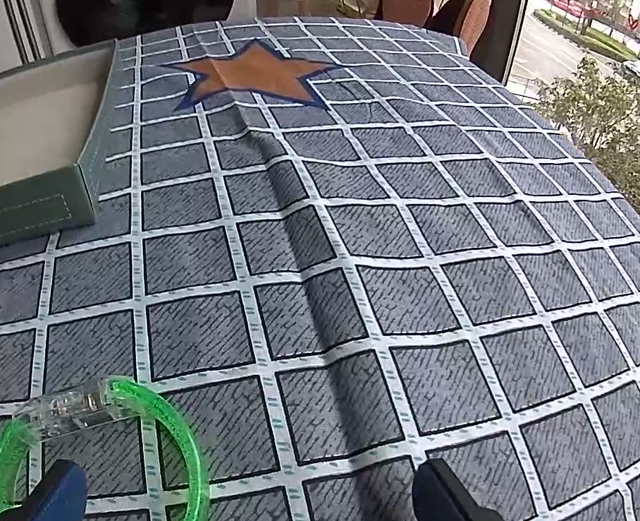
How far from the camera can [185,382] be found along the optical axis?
0.138 m

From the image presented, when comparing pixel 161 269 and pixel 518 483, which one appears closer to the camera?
pixel 518 483

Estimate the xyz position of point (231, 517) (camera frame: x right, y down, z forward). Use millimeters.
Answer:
(-24, 75, 109)

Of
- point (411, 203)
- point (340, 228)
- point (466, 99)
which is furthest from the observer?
point (466, 99)

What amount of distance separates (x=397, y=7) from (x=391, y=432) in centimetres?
82.4

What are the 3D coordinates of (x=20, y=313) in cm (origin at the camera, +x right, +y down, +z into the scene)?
(-12.6, 1.8, 15.1)

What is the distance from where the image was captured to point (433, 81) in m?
0.350

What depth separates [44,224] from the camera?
0.180 metres

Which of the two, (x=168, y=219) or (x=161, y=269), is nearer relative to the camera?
(x=161, y=269)

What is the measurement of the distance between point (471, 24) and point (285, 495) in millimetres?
925

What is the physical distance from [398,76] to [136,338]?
1.008 feet

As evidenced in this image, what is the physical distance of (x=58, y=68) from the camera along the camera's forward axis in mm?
296

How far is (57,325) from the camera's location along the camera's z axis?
0.149 metres

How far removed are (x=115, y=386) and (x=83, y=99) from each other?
0.266 meters

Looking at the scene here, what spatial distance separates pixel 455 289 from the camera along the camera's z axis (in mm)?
182

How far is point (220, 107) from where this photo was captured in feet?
0.904

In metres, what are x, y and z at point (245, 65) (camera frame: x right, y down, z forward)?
(-0.056, -0.168, 0.341)

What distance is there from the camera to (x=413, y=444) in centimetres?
12.8

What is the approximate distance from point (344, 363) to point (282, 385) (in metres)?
0.023

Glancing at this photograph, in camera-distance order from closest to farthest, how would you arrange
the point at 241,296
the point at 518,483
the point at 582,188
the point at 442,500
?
the point at 442,500 < the point at 518,483 < the point at 241,296 < the point at 582,188

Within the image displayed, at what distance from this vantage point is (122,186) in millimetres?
213

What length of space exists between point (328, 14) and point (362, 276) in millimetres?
937
